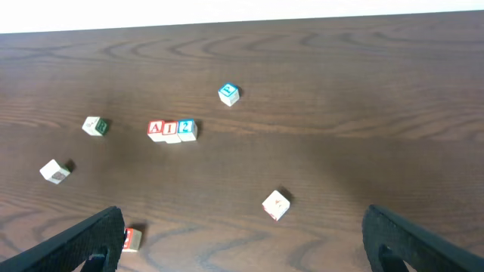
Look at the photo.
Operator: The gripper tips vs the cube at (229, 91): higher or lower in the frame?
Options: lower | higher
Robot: lower
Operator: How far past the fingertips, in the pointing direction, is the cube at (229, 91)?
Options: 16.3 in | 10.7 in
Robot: 16.3 in
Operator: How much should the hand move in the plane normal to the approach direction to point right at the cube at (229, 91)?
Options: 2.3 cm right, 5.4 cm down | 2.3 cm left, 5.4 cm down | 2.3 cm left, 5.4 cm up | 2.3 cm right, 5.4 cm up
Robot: 2.3 cm left, 5.4 cm down
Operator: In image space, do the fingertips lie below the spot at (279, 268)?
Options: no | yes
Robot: no
